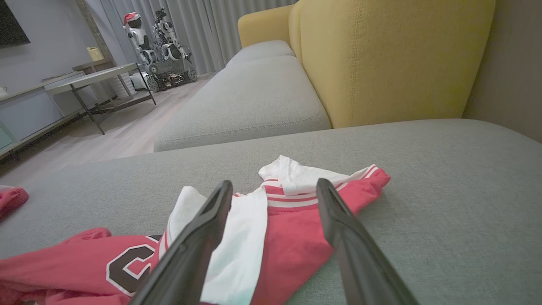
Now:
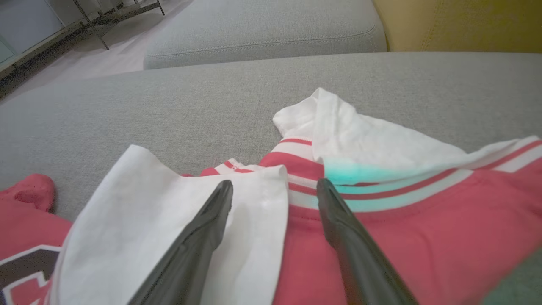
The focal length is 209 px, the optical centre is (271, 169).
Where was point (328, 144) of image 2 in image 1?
[285, 179]
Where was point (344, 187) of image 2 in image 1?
[293, 196]
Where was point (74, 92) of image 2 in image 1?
[113, 169]
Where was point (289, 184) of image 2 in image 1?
[268, 197]
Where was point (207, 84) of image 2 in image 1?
[215, 157]
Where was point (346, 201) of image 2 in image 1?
[293, 202]
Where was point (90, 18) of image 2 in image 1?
[88, 109]
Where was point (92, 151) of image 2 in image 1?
[146, 201]
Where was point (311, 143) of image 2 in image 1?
[277, 180]
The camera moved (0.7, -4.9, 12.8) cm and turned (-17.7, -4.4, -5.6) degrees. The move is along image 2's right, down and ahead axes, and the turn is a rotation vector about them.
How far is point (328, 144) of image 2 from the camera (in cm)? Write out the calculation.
Match in image 1: (285, 179)
Lens distortion: small
Corrected for the turn = (285, 179) rotated by (17.7, 4.4, 5.6) degrees = (304, 115)
Disparity in y = 115 - 144 = -29 px
Pixels from centre = 115 - 169 = -54 px
Depth = (focal length * move down - pixels from centre * move ahead) / disparity = (209 * (-4.9) - (-54) * 12.8) / (-29) = (-1024.1 - (-691.2)) / (-29) = -332.9 / (-29) = 11.5 cm
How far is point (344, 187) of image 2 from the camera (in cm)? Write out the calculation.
Match in image 1: (293, 196)
Lens distortion: small
Corrected for the turn = (293, 196) rotated by (17.7, 4.4, 5.6) degrees = (310, 134)
Disparity in y = 134 - 187 = -53 px
Pixels from centre = 134 - 169 = -35 px
Depth = (focal length * move down - pixels from centre * move ahead) / disparity = (209 * (-4.9) - (-35) * 12.8) / (-53) = (-1024.1 - (-448)) / (-53) = -576.1 / (-53) = 10.9 cm
